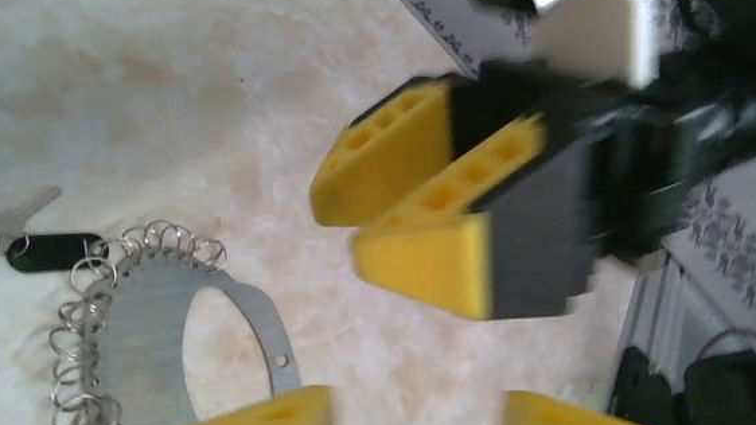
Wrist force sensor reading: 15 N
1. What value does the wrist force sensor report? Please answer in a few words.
15 N
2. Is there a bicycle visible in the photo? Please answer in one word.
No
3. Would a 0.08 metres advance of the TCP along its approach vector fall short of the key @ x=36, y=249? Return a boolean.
true
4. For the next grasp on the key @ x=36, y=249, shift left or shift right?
Left, that's it.
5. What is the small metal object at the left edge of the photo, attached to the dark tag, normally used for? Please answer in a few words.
Opening a lock
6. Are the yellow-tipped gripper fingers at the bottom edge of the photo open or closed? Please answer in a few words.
They are open
